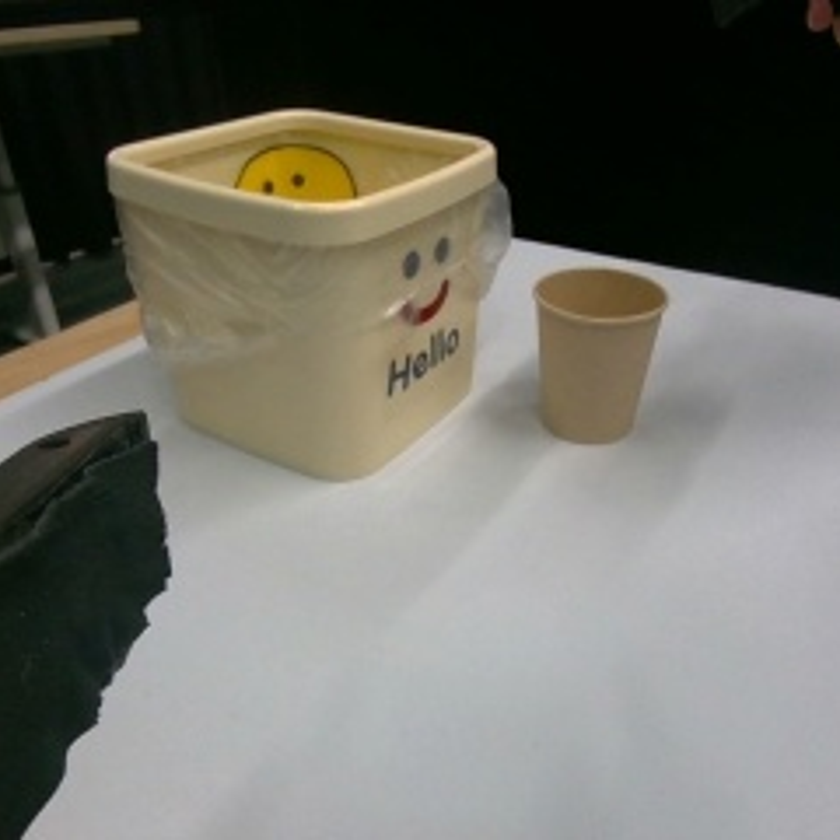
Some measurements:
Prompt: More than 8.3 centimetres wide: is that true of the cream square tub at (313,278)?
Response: yes

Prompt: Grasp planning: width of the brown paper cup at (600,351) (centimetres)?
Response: 5.7 centimetres

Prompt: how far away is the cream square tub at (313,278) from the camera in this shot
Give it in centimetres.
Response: 33.9 centimetres

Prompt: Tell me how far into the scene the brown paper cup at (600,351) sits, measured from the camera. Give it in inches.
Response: 15.4 inches

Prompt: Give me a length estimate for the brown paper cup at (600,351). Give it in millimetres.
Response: 102 millimetres

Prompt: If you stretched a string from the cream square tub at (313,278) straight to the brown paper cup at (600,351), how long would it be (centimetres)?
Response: 15.0 centimetres

